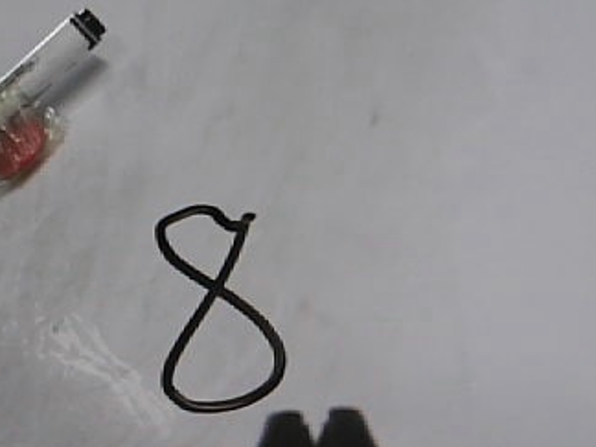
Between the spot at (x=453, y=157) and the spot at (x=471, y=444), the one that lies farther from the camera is the spot at (x=453, y=157).
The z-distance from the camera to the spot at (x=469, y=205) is 0.313 meters.
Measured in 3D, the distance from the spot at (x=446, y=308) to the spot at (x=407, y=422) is 0.040 meters.
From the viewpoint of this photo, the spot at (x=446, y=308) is 0.300 meters away.
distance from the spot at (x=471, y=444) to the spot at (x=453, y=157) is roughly 0.102 meters
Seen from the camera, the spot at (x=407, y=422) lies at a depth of 0.289 meters.
